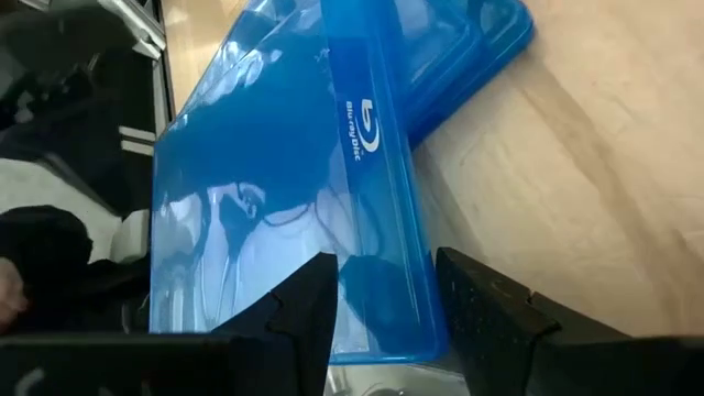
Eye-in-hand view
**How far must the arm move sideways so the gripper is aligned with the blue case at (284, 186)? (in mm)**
38 millimetres to the left.

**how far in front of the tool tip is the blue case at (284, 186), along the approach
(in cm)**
3.6 centimetres.

